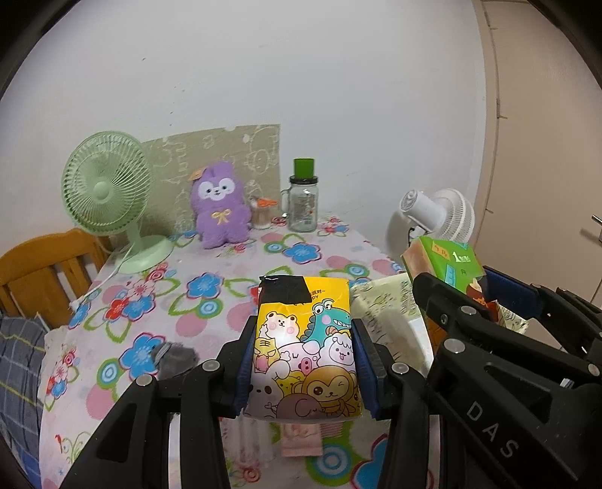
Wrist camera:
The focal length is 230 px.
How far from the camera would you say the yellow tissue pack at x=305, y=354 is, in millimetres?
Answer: 95 millimetres
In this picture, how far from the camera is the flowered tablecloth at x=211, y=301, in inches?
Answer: 14.5 inches
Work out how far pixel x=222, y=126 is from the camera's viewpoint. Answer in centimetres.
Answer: 51.5 centimetres
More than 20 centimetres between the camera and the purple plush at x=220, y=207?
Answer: yes
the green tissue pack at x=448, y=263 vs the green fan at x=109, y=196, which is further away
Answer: the green fan
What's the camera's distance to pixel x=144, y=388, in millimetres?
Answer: 57 millimetres
